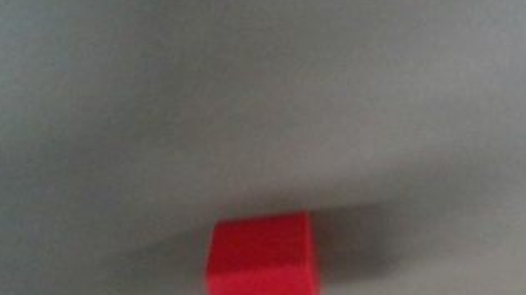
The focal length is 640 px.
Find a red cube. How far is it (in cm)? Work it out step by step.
Location: (263, 284)
Opposite edges: (207, 290), (318, 277)
Apparent size = √((318 − 207)² + (290 − 277)²) = 112 px
Physical size ≈ 3.6 cm
Depth = focal length × physical size / apparent size = 640 × 3.6 / 112 = 20.6 cm
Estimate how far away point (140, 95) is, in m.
0.211
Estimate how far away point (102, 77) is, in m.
0.207
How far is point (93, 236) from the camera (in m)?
0.239
